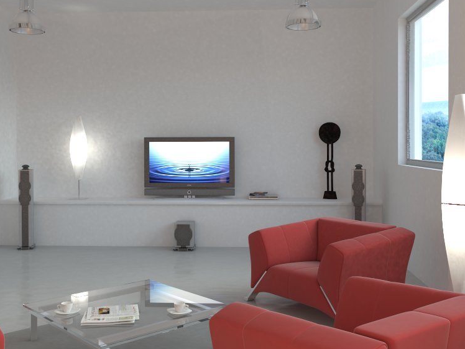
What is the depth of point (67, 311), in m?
3.77
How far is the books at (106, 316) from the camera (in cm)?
372.1
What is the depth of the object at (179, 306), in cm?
380.0
